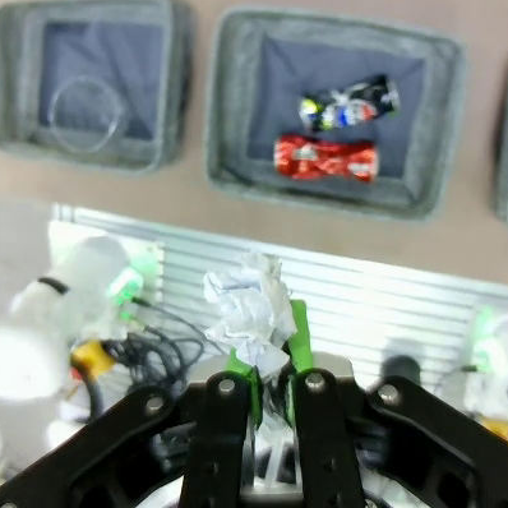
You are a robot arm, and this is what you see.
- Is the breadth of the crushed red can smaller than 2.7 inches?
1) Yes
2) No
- 1) Yes
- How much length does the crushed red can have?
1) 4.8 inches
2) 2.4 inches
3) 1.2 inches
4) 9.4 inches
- 1) 4.8 inches
